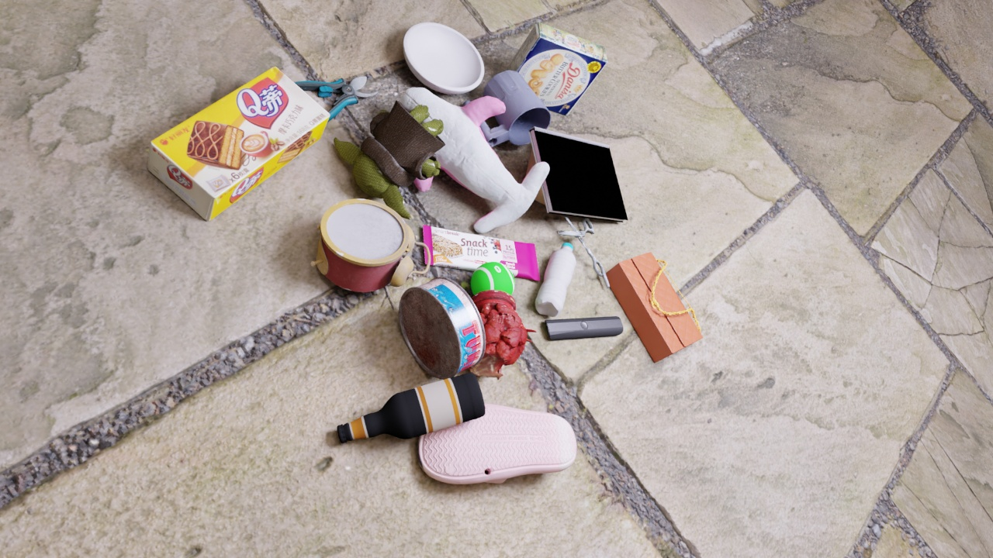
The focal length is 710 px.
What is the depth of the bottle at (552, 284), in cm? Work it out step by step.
Edges: (568, 242), (545, 316)
Physical size across the view ≈ 12.4 cm
Size in the image = √((568 - 545)² + (316 - 242)²) = 77 px
Depth = focal length · physical size / size in the image = 710 · 12.4 / 77 = 114.3 cm
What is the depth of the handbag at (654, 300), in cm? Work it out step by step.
Edges: (627, 259), (679, 350)
Physical size across the view ≈ 17.8 cm
Size in the image = √((679 - 627)² + (350 - 259)²) = 105 px
Depth = focal length · physical size / size in the image = 710 · 17.8 / 105 = 120.4 cm
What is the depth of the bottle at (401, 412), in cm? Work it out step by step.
Edges: (338, 435), (481, 392)
Physical size across the view ≈ 18.8 cm
Size in the image = √((481 - 338)² + (435 - 392)²) = 149 px
Depth = focal length · physical size / size in the image = 710 · 18.8 / 149 = 89.6 cm
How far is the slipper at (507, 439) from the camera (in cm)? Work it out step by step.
Edges: (418, 447), (577, 441)
Physical size across the view ≈ 21.2 cm
Size in the image = √((577 - 418)² + (447 - 441)²) = 159 px
Depth = focal length · physical size / size in the image = 710 · 21.2 / 159 = 94.7 cm
